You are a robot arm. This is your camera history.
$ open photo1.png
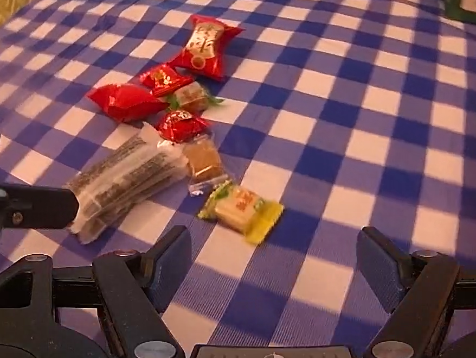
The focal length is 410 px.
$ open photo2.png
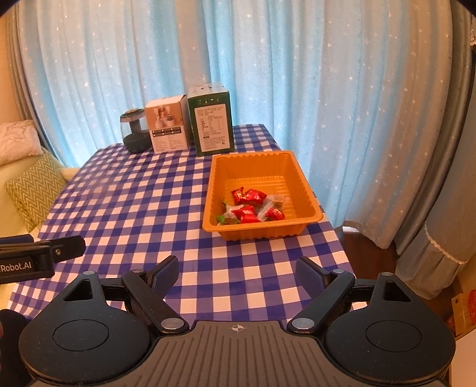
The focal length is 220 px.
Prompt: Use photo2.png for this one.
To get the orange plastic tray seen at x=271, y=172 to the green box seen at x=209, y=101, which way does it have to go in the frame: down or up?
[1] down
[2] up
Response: [2] up

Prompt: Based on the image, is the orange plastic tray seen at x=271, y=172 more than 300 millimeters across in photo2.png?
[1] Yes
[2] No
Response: [2] No

